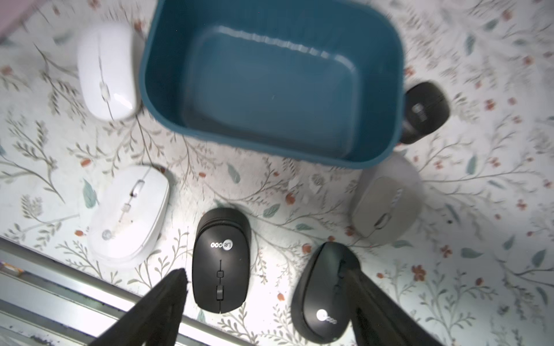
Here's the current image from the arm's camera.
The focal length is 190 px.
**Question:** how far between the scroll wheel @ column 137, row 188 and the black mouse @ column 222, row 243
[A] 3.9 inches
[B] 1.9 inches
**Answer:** [A] 3.9 inches

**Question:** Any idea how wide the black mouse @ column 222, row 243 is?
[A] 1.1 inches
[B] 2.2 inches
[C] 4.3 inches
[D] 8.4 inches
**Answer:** [B] 2.2 inches

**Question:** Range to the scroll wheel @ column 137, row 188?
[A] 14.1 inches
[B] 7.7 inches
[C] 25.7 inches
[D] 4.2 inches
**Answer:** [B] 7.7 inches

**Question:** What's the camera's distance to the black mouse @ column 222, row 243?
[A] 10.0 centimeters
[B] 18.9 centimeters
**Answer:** [B] 18.9 centimeters

